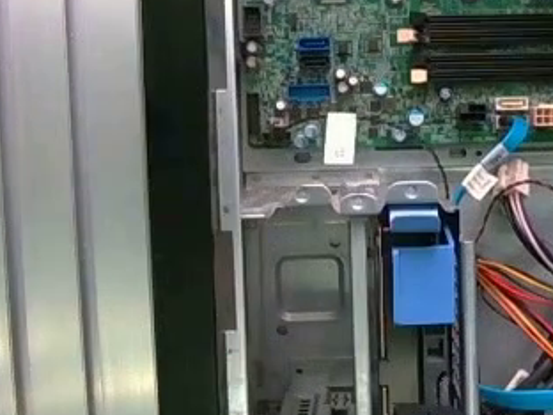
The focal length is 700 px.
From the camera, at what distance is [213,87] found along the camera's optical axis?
22.1 centimetres

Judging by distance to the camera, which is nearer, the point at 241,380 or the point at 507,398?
the point at 241,380

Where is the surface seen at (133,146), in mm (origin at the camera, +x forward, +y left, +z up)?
(398, 77, 34)

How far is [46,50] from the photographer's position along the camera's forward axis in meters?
0.399

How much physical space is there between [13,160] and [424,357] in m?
0.269

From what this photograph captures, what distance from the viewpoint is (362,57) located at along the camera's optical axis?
1.178 ft

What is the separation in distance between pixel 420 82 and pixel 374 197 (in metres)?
0.148

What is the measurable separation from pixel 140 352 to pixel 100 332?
2.5 centimetres

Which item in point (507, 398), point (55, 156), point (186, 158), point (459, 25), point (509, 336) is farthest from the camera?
point (55, 156)

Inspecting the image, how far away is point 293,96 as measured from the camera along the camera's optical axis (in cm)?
36.2

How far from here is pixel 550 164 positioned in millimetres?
362

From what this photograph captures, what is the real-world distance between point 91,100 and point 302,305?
16.1 centimetres

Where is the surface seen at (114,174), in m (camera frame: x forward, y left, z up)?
(0.401, 0.087, 0.019)

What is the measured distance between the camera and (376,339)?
0.239 metres

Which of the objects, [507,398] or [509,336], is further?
[509,336]

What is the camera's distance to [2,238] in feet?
1.352

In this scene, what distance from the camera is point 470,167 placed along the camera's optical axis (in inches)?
14.48

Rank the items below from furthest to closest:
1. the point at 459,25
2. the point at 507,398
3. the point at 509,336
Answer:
the point at 509,336, the point at 459,25, the point at 507,398

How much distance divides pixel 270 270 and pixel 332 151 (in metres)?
0.106

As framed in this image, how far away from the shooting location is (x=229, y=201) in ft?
0.737

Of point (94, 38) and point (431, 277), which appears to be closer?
point (431, 277)

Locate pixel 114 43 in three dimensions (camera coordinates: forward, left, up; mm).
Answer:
(393, 87, 90)

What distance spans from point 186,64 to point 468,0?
19.5 centimetres
